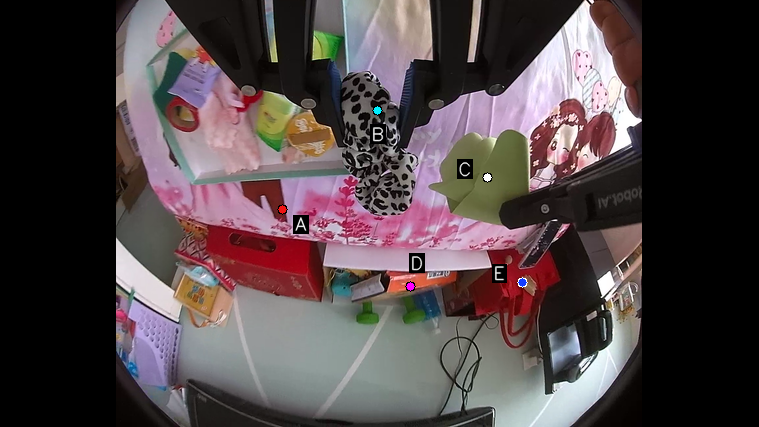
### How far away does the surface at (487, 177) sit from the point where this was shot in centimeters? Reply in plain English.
Roughly 11.9 cm.

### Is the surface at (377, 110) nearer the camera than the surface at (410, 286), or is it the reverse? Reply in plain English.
The surface at (377, 110) is closest.

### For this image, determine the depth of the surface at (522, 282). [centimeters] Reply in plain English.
It's about 41.8 cm away.

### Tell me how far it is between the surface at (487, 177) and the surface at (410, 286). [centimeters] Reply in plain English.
Somewhere around 36.3 cm.

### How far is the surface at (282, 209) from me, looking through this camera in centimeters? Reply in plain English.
33.1 cm or so.

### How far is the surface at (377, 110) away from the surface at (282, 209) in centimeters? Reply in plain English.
Straight line: 30.2 cm.

